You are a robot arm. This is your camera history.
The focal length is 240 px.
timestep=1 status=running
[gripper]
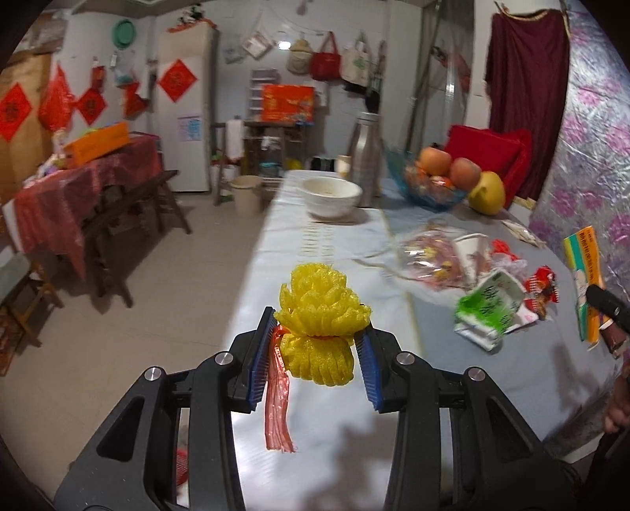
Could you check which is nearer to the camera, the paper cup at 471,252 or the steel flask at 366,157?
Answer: paper cup
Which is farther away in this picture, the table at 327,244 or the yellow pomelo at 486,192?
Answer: yellow pomelo
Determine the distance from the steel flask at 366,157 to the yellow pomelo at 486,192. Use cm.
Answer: 38.1
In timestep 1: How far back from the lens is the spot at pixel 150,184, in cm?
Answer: 126.3
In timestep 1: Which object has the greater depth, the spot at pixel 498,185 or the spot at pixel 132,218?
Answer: spot at pixel 132,218
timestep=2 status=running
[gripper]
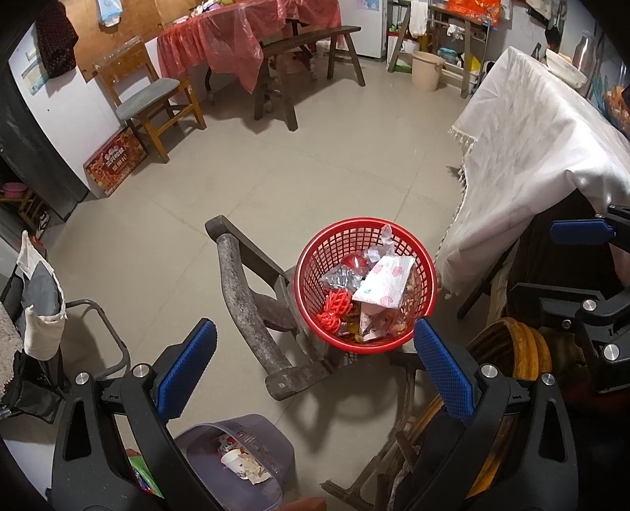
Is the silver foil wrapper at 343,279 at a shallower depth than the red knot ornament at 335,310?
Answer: No.
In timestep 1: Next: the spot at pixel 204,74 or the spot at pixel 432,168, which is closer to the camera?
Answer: spot at pixel 432,168
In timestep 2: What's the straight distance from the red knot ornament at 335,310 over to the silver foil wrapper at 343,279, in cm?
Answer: 6.9
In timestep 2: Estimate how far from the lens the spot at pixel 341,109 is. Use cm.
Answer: 131.3
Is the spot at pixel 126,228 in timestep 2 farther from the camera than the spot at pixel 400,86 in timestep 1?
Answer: No.
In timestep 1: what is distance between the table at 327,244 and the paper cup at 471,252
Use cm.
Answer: 22.3
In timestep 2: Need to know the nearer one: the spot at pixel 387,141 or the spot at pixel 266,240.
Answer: spot at pixel 266,240
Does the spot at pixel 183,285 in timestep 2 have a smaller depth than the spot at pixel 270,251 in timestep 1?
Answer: No.
